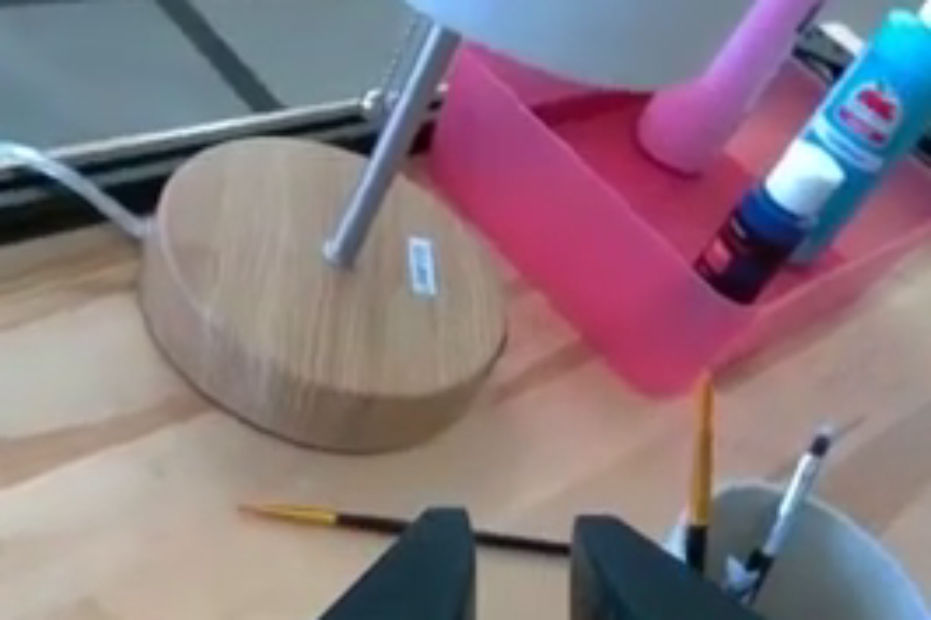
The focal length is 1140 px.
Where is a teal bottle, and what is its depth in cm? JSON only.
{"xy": [890, 92], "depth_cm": 56.3}
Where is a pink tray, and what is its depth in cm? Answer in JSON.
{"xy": [589, 215], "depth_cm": 49.1}
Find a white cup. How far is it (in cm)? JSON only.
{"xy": [845, 600], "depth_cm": 32.0}
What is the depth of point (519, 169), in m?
0.51
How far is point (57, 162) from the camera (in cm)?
41.8
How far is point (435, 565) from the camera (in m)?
0.09
